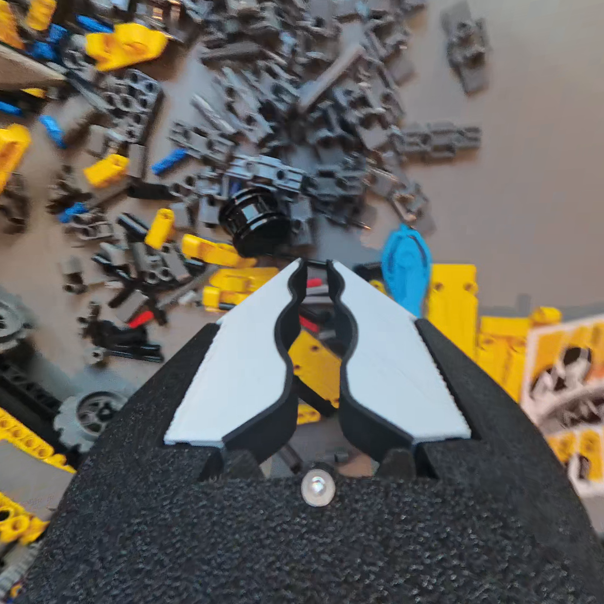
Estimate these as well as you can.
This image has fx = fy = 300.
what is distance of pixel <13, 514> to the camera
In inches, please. Roughly 6.1 inches
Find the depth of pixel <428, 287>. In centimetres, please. Roughly 16.1 centimetres
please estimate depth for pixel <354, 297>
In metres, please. Roughly 0.107 metres
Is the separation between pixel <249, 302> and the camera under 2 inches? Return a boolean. False
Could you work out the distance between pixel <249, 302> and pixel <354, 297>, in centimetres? Roughly 3.7 centimetres
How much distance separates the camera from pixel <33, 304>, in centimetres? Roughly 19.2 centimetres
